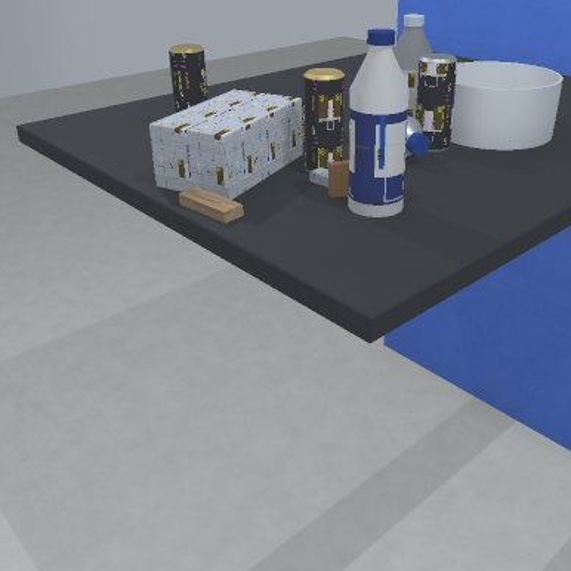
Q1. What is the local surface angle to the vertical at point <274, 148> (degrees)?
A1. 0°

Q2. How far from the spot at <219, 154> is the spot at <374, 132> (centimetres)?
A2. 19cm

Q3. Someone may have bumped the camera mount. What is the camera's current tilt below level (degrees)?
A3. 30°

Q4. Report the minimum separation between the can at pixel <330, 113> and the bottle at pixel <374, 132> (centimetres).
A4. 8cm

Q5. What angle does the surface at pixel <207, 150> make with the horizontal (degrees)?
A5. 90°

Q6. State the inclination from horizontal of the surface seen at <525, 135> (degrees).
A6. 87°

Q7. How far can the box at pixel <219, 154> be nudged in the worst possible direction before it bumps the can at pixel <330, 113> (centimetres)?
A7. 3cm

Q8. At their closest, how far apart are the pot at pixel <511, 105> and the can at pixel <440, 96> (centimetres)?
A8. 1cm

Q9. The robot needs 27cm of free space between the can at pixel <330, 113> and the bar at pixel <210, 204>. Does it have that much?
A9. no

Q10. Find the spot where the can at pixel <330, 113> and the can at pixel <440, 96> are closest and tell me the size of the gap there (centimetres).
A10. 13cm

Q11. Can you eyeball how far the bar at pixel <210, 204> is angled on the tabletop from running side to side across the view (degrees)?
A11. 45°

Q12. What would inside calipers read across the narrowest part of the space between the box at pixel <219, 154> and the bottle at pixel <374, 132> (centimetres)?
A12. 13cm

